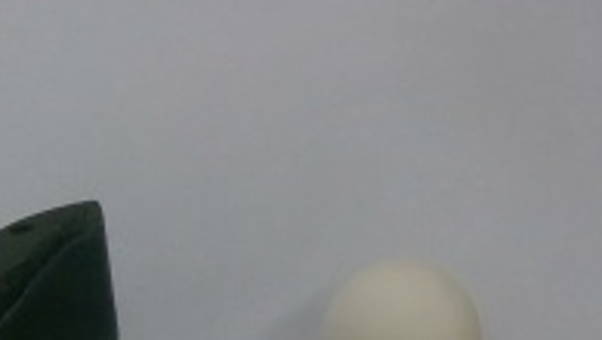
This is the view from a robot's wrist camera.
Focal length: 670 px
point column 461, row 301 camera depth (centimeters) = 15.8
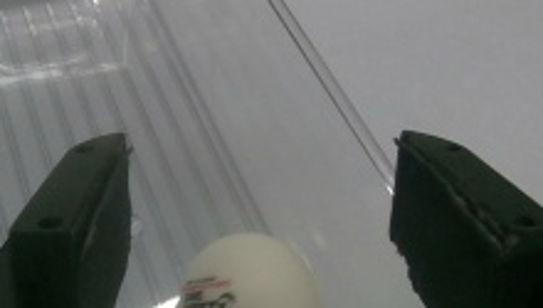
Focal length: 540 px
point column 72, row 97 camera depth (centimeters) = 20.7
